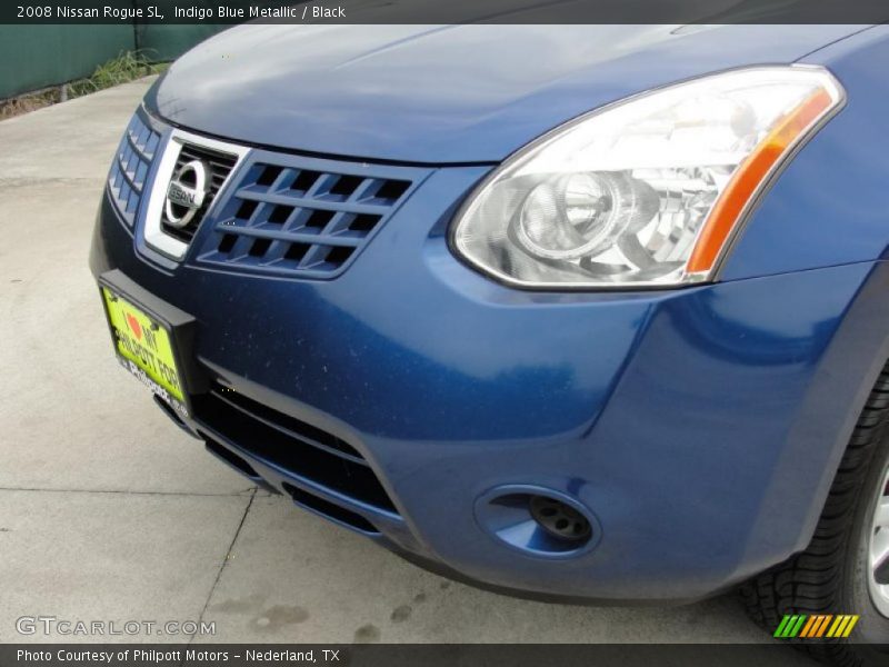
Query: What's the range from the camera to the headlight lens (m)?
Result: 1.80
Query: How long is the fog light housing please (m)?
Result: 0.18
Query: Which of the license plate at column 146, row 349 and the fog light housing is the camera farther from?
Result: license plate
Query: Depth estimate for the front grille at column 303, row 216, please. Report lengths in m.
Result: 1.95
